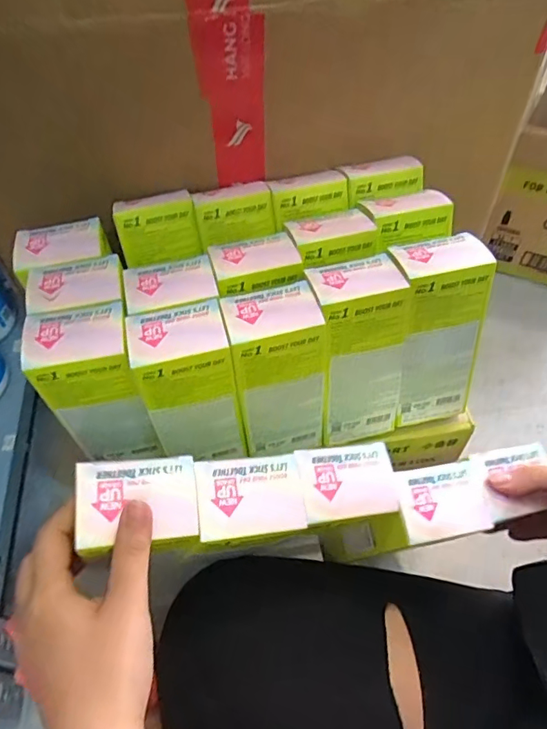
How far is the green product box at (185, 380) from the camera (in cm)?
42.0
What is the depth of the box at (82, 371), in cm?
42.2
